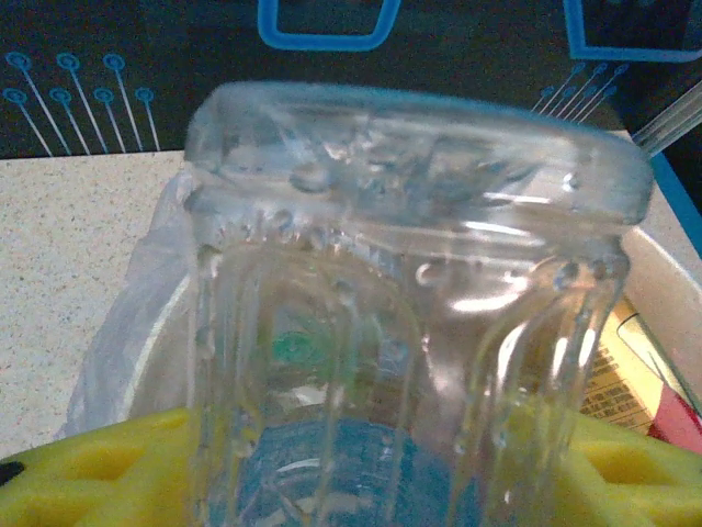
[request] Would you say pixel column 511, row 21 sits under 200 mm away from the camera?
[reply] Nope.
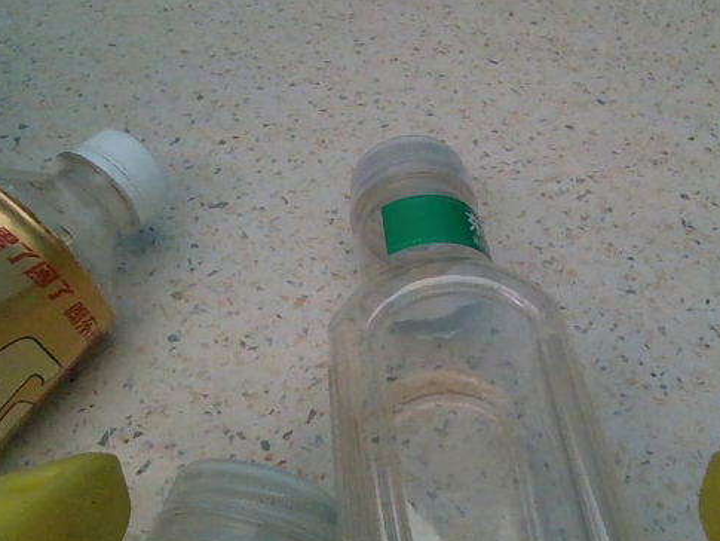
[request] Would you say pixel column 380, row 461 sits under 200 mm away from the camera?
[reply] Yep.
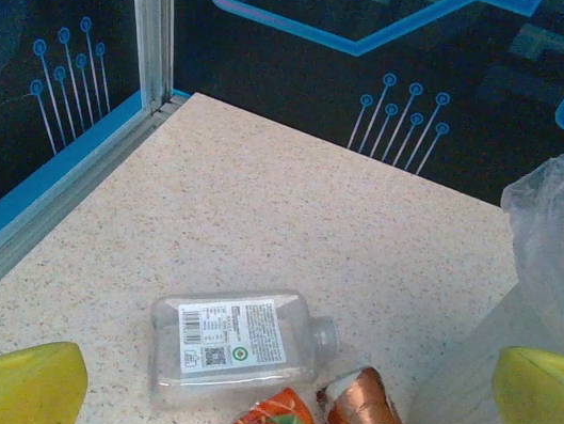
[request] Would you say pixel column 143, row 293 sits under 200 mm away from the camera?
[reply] Nope.
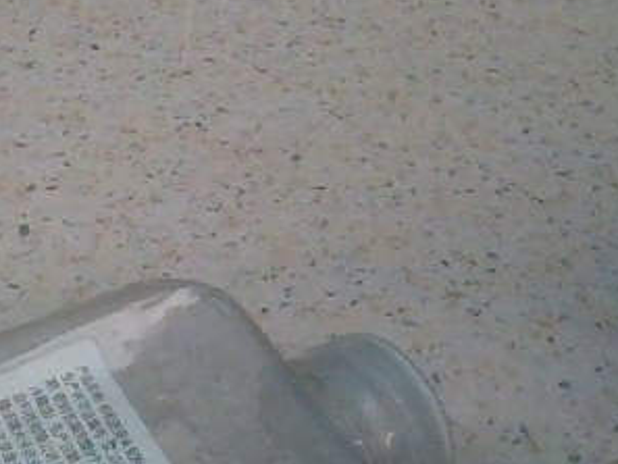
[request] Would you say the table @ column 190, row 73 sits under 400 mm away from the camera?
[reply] Yep.
